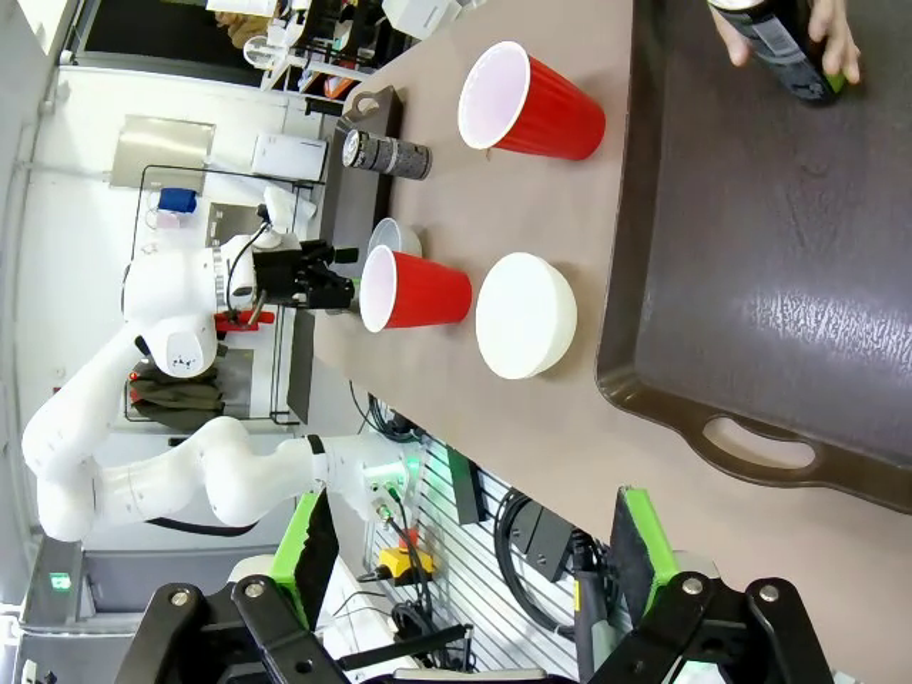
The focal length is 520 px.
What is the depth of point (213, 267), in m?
0.582
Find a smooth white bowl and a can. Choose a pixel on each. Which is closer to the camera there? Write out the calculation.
Smooth white bowl: at (527, 302), depth ≈ 44.3 cm
Can: at (372, 153), depth ≈ 63.6 cm
Compare the depths: 44.3 < 63.6
Closer: smooth white bowl
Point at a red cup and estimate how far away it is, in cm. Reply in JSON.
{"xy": [495, 99], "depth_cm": 43.4}
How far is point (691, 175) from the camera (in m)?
0.346
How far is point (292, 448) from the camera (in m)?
0.925
